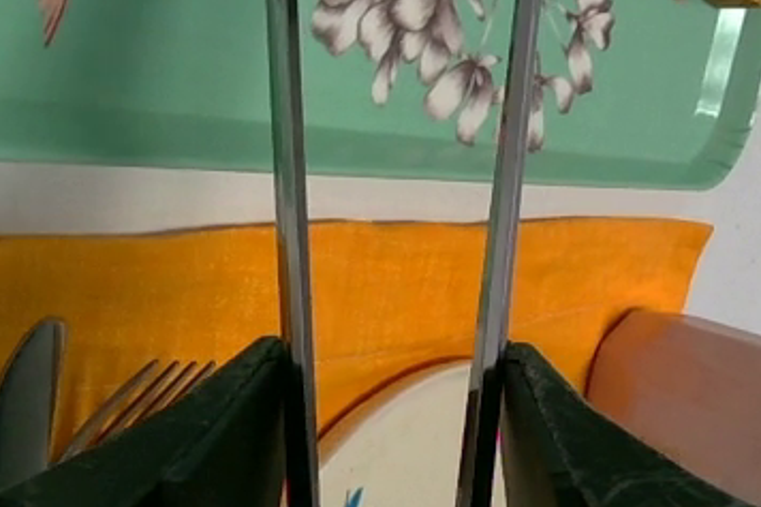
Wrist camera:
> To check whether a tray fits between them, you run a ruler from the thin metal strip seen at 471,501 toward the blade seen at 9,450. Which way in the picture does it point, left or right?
left
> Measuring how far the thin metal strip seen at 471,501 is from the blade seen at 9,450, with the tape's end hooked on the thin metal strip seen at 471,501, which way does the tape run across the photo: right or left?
left
